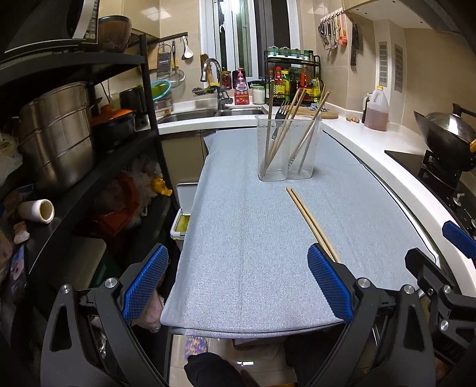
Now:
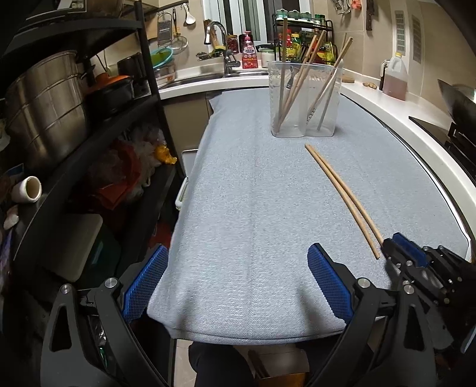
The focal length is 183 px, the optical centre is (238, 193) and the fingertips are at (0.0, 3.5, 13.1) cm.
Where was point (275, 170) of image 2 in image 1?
[260, 211]
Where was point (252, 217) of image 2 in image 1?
[241, 248]
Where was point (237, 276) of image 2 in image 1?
[231, 290]
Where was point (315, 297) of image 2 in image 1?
[288, 304]
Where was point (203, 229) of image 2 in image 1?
[205, 257]
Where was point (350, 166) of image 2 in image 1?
[322, 205]
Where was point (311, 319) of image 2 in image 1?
[285, 319]
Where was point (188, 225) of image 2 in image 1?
[193, 254]
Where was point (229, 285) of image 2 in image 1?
[226, 296]
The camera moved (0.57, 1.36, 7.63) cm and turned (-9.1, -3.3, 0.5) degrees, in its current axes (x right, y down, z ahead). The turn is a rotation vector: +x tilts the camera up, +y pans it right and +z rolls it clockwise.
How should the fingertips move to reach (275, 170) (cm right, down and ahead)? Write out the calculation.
Match in image 1: (260, 211)
Lens distortion: small
Without the rotation = (260, 211) rotated by (9.1, 3.3, -0.5) degrees = (271, 182)
Disparity in y = 182 - 170 = 12 px
Pixels from centre = 182 - 193 = -11 px
Depth = (focal length * move down - pixels from centre * move ahead) / disparity = (183 * 1.36 - (-11) * 7.63) / 12 = (248.88 - (-83.93)) / 12 = 332.81 / 12 = 27.7 cm
Right of the camera = (x - centre x) * depth / focal length = (275 - 238) * 27.7 / 183 = 5.6 cm
Down from the camera = (y - centre y) * depth / focal length = (170 - 193) * 27.7 / 183 = -3.5 cm
Offset = (right, down, depth) - fingertips = (5.6, -3.5, 27.7) - (0.0, 3.5, 13.1) = (5.6, -7.0, 14.6) cm
If I closed now, would that point be between the fingertips? no
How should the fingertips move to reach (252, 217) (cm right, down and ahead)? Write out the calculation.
Match in image 1: (241, 248)
Lens distortion: small
Without the rotation = (241, 248) rotated by (9.1, 3.3, -0.5) degrees = (252, 218)
Disparity in y = 218 - 217 = 1 px, too small to triangulate
Depth by eye ~ 21.6 cm
Right of the camera = (x - centre x) * depth / focal length = (252 - 238) * 21.6 / 183 = 1.7 cm
Down from the camera = (y - centre y) * depth / focal length = (217 - 193) * 21.6 / 183 = 2.8 cm
Offset = (right, down, depth) - fingertips = (1.7, 2.8, 21.6) - (0.0, 3.5, 13.1) = (1.7, -0.7, 8.5) cm
If I closed now, would that point be between the fingertips? no
